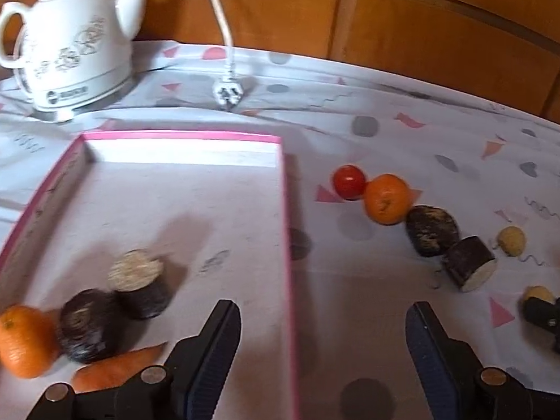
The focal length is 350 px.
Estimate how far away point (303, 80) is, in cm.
45.7
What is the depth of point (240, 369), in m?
0.170
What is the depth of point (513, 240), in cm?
28.0
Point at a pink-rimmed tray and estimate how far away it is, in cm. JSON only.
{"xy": [235, 221], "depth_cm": 24.8}
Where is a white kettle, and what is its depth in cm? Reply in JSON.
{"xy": [73, 52], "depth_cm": 28.2}
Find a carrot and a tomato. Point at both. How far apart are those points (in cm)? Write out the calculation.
Carrot: pixel (115, 366), depth ≈ 13.9 cm
Tomato: pixel (348, 181), depth ≈ 28.1 cm
Difference in the image plane ≈ 16.1 cm
Depth difference = 28.1 - 13.9 = 14.2 cm
Total distance = sqrt(difference in the image plane^2 + depth difference^2) = sqrt(16.1^2 + 14.2^2) = 21.5 cm
